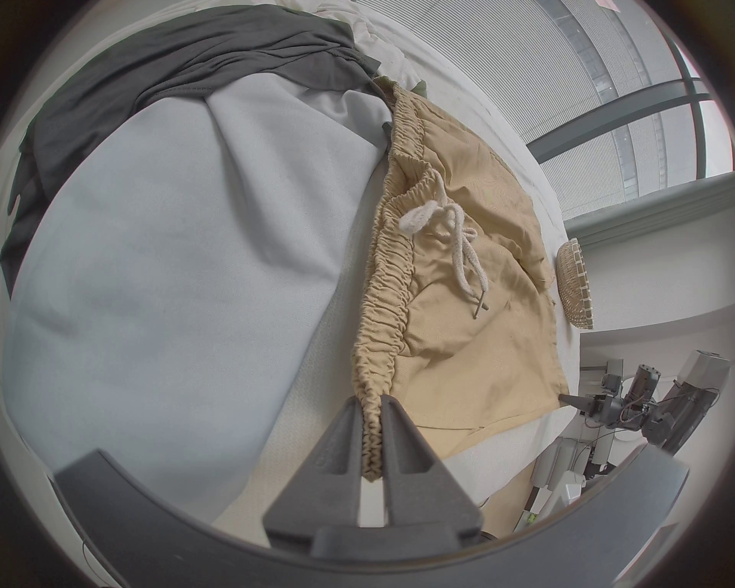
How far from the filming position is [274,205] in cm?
9.1

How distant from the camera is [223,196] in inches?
3.04

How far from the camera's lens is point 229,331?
0.243 ft

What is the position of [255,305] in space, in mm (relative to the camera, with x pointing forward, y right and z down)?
(85, -52, 5)

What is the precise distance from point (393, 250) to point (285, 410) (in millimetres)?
109

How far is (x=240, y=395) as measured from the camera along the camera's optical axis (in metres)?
0.07

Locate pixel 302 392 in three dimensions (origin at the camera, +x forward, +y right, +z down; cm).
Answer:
(10.0, -3.6, 5.5)

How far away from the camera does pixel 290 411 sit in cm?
9.5

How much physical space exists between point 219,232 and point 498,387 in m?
0.28

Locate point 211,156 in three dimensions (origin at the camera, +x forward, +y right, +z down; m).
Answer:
(0.070, -0.077, -0.068)

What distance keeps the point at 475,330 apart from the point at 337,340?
108mm

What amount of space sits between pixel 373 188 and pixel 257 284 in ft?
0.38

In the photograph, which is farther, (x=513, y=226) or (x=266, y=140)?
(x=513, y=226)

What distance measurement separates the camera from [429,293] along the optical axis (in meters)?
0.13

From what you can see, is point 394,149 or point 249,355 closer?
point 249,355

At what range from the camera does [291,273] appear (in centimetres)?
10.1

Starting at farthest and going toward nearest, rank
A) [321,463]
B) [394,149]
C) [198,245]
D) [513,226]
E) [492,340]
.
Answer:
[513,226]
[492,340]
[394,149]
[198,245]
[321,463]

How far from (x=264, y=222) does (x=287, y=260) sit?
0.02 meters

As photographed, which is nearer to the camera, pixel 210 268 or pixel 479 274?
pixel 210 268

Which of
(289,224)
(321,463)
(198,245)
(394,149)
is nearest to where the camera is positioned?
(321,463)

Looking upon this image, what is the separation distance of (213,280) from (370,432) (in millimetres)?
92

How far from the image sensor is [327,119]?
0.11 m

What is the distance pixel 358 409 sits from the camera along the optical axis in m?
0.07
